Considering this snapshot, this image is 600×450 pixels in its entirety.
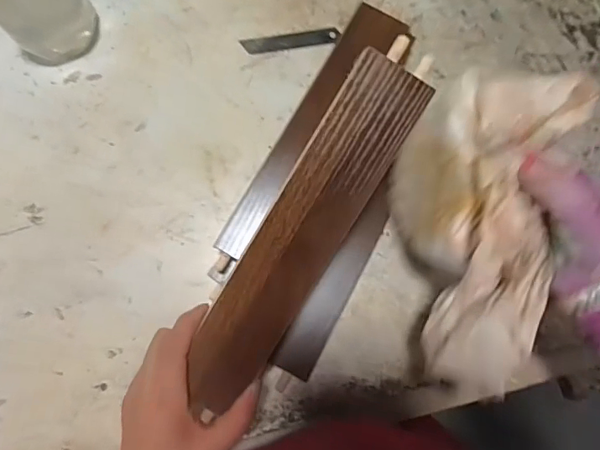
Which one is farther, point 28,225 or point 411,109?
point 28,225

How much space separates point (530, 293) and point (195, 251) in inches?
10.84

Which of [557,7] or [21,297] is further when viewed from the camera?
[557,7]

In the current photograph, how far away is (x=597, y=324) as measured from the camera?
318mm

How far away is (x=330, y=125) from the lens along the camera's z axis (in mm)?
304

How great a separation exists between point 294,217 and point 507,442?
1002 millimetres

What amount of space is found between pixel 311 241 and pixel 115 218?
22.5 cm

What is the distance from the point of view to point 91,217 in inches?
17.56

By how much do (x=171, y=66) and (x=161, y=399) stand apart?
1.047 ft

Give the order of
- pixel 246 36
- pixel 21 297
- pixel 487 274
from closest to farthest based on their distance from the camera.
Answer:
1. pixel 487 274
2. pixel 21 297
3. pixel 246 36

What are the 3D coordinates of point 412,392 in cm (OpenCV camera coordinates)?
(10.0, 15.0, 44.4)

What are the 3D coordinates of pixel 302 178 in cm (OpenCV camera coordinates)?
(0.1, -2.9, 30.7)

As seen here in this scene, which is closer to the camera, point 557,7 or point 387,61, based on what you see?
point 387,61

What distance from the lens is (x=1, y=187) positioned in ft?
1.465

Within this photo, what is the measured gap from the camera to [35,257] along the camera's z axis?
0.437m

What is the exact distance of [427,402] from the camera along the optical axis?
44.8 cm

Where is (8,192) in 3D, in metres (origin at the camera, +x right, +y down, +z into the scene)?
(-0.278, -0.031, 0.446)

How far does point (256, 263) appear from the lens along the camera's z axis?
0.314 meters

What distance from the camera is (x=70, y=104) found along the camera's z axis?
0.462 metres

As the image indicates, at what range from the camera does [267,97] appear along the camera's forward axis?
18.66 inches

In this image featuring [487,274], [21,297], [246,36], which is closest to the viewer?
[487,274]

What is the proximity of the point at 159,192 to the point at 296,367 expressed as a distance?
8.03 inches

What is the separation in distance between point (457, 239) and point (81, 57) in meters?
0.392
